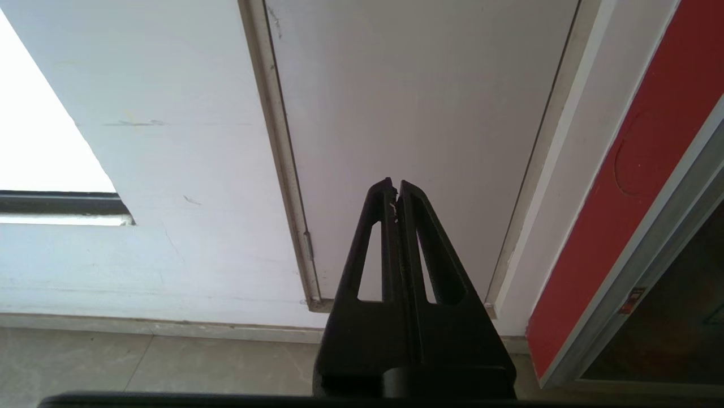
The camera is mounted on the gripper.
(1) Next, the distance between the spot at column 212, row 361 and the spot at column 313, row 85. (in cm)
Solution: 98.6 cm
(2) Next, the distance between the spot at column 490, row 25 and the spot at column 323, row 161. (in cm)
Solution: 40.9 cm
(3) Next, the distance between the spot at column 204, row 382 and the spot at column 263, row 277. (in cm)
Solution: 43.7 cm
